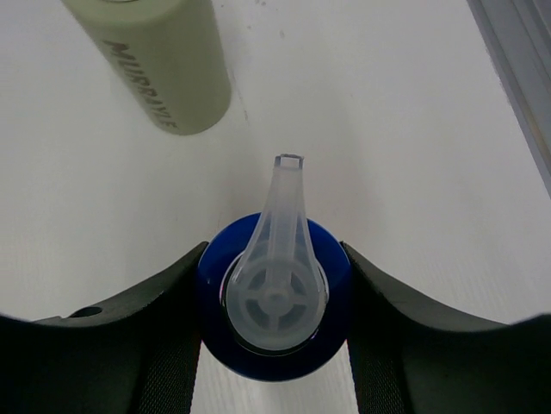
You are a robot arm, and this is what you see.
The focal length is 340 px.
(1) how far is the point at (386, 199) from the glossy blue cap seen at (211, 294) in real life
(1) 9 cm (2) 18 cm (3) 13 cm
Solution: (2) 18 cm
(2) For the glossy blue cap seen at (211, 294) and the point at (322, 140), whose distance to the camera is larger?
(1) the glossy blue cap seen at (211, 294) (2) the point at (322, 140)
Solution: (2) the point at (322, 140)
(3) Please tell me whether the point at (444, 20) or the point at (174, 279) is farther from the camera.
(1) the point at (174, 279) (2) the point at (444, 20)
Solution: (2) the point at (444, 20)
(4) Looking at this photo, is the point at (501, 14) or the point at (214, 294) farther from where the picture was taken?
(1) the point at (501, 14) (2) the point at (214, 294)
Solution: (1) the point at (501, 14)
